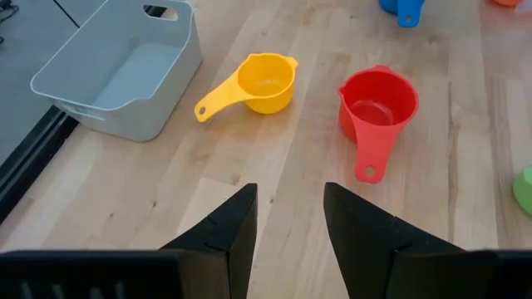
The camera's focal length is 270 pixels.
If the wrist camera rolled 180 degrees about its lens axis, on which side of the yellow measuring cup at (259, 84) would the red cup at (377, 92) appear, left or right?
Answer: left
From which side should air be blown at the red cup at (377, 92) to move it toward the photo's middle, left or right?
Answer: right
